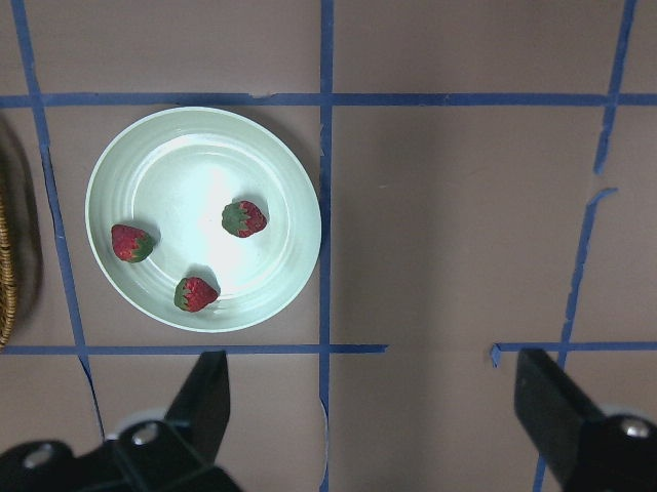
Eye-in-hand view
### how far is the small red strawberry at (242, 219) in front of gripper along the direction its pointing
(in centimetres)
It's 24.5 cm.

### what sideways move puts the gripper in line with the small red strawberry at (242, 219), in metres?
Maybe 0.095 m to the left.

